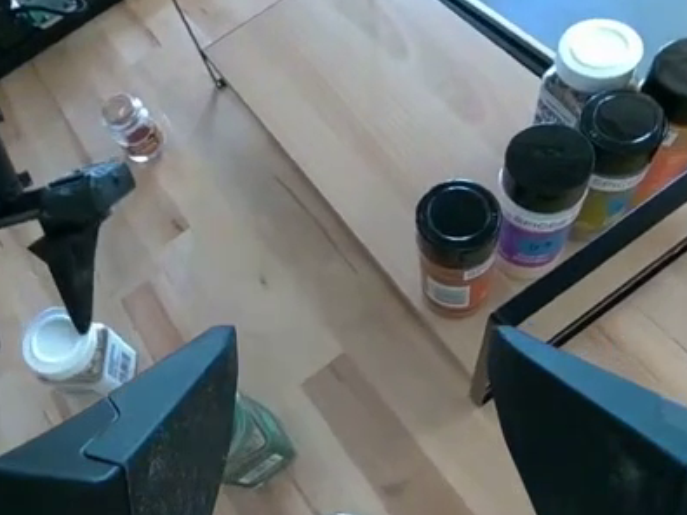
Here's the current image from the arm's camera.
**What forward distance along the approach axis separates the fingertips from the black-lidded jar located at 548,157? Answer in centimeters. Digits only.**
19.7

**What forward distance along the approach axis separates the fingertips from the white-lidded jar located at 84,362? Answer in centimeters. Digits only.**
23.0

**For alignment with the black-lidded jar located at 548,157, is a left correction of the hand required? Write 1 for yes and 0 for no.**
0

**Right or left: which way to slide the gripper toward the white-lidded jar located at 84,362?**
left

